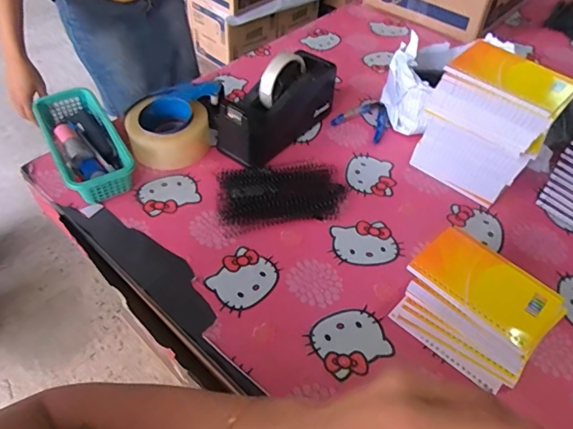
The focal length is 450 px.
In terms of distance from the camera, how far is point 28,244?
1680 millimetres

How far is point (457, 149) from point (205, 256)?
1.191 ft

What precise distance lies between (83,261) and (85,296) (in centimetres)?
14.2

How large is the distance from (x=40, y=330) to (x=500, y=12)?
159.0 centimetres

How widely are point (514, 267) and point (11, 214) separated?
5.913 feet

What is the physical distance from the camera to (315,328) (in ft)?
1.655

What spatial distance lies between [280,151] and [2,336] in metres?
1.280

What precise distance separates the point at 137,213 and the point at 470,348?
0.438 m

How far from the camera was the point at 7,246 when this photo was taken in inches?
66.11

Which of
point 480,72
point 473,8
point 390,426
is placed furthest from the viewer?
point 473,8

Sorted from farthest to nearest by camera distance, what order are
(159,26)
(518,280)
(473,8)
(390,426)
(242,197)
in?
(159,26) → (473,8) → (242,197) → (518,280) → (390,426)

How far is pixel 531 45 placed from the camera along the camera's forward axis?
0.978 meters

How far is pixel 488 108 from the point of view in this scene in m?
0.536

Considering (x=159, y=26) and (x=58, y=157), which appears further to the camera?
(x=159, y=26)

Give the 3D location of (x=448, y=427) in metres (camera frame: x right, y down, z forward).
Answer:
(0.082, 0.108, 0.230)

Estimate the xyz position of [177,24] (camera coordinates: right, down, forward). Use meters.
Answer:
(-0.301, -0.525, 1.250)

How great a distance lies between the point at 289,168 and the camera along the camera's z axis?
665 mm

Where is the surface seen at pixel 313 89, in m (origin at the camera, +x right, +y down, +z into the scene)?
(0.040, -0.191, 0.694)

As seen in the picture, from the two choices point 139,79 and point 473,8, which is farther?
point 139,79

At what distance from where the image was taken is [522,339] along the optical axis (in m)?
0.437

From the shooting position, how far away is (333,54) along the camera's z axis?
0.917 metres

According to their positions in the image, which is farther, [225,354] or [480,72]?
[480,72]

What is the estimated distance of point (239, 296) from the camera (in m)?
0.530
